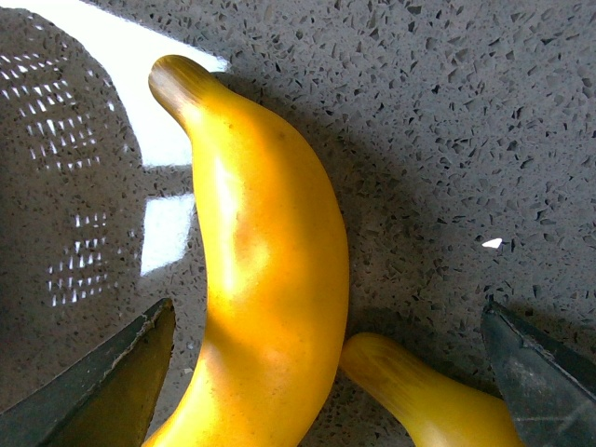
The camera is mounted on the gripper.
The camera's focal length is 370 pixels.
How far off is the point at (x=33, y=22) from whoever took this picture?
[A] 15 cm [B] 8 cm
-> A
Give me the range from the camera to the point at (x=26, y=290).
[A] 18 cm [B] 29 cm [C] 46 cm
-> A
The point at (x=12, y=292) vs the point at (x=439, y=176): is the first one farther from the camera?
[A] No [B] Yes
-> B
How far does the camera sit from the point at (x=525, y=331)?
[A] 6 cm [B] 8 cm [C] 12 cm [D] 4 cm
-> B
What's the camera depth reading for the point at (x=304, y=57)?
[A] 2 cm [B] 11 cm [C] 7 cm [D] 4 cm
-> B
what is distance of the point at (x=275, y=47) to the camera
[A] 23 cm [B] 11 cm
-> B
